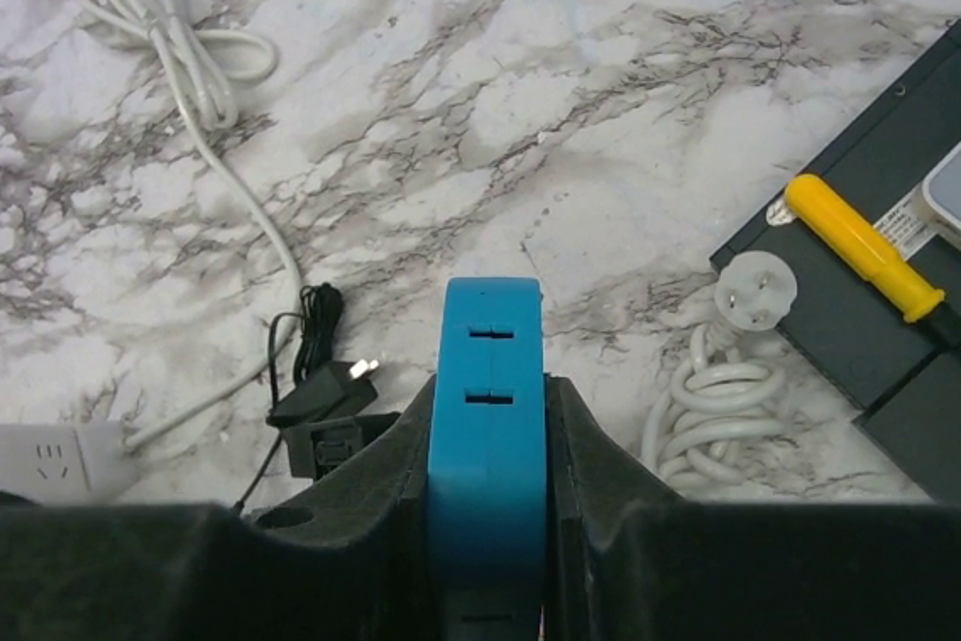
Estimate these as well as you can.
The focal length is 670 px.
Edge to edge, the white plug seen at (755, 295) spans 3.2 centimetres.
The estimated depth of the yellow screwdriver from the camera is 29.9 centimetres.
